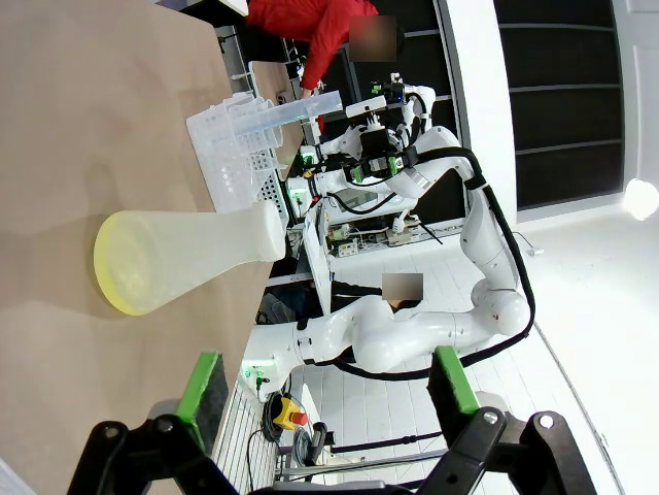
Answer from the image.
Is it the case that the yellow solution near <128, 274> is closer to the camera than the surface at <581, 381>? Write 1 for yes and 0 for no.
1

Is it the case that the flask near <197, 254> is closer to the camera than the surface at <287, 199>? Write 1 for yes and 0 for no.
1

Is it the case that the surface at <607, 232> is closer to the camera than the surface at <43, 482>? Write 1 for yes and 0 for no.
0

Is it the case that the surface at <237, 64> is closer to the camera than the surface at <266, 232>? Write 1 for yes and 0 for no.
0

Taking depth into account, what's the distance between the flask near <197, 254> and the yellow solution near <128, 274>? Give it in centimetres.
Approximately 9.2 cm.

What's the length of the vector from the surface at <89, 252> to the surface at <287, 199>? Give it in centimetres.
Around 163.5 cm, point to point.

